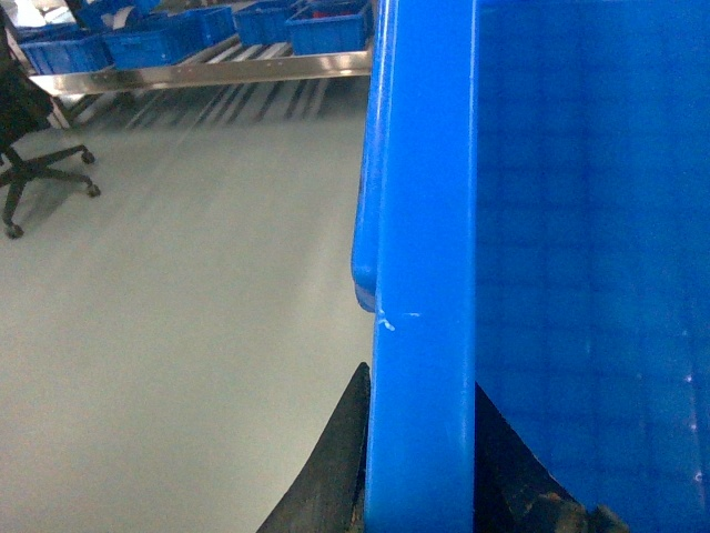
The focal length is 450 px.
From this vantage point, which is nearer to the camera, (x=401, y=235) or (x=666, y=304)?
(x=401, y=235)

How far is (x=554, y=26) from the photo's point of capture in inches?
9.70

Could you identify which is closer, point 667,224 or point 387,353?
point 387,353

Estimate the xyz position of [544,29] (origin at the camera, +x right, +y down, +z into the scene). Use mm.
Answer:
(98, -137, 247)

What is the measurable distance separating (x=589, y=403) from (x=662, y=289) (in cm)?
6.3

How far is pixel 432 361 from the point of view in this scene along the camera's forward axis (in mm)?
66

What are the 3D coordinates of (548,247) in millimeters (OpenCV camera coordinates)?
(91, -15, 225)

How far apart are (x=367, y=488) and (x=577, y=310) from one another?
0.18 meters

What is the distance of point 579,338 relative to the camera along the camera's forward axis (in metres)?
0.21

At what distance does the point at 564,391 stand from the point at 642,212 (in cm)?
9.5

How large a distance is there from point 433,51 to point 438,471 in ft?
0.22

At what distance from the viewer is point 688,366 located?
20.2cm

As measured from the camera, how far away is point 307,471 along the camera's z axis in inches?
2.75

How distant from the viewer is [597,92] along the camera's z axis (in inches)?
9.23

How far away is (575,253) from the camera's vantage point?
8.66 inches

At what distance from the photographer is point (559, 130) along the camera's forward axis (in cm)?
23.4

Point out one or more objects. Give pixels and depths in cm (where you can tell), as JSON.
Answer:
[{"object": "chair", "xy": [28, 123]}, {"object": "box", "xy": [422, 222], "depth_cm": 7.1}]
